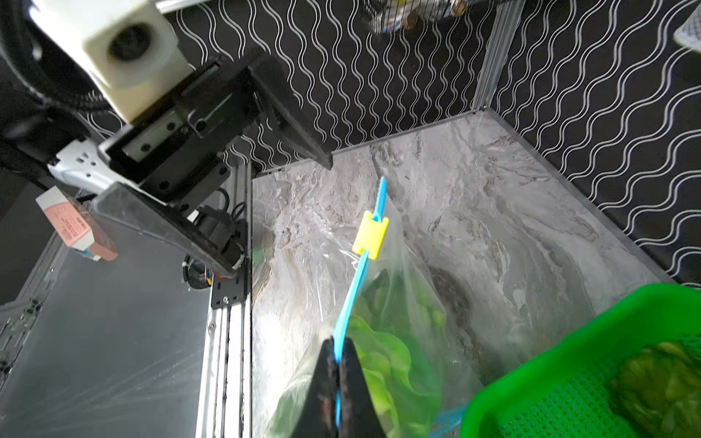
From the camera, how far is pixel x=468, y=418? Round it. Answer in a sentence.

Pixel x=468, y=418 is at a depth of 28 cm.

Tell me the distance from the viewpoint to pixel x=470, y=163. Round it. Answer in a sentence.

From the viewpoint of this photo, pixel x=470, y=163 is 62 cm away.

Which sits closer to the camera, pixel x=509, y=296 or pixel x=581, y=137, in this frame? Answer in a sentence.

When pixel x=509, y=296 and pixel x=581, y=137 are compared by distance to the camera, the closer is pixel x=509, y=296.

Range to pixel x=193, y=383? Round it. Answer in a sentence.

The distance from the camera to pixel x=193, y=383 is 43 cm.

